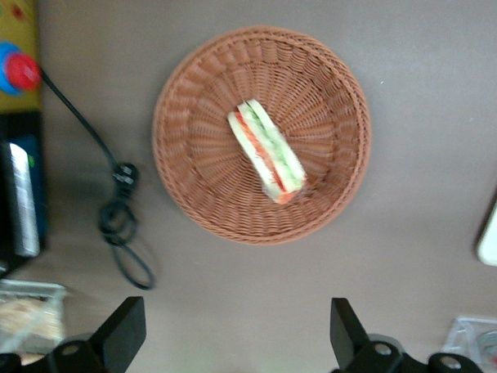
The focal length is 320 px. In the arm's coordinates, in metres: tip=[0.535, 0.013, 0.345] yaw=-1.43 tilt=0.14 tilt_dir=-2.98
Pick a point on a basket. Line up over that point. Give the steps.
Basket: at (205, 98)
Where the gripper would land: (253, 168)
Error right in the picture ≈ -0.065 m
Error up in the picture ≈ 0.101 m
Picture right, in the arm's axes = (cos(yaw), sin(yaw)) = (cos(-1.43), sin(-1.43)) = (0.140, -0.990)
Picture up, in the arm's axes = (-sin(yaw), cos(yaw)) = (0.990, 0.140)
Move = error right · picture right + error up · picture up = -0.065 · (0.140, -0.990) + 0.101 · (0.990, 0.140) = (0.091, 0.078) m
New position = tip + move = (0.535, 0.013) + (0.091, 0.078) = (0.626, 0.091) m
Distance to move = √(0.091² + 0.078²) = 0.120 m
Lined up already (within 0.02 m)? 0.120 ≥ 0.02, so no
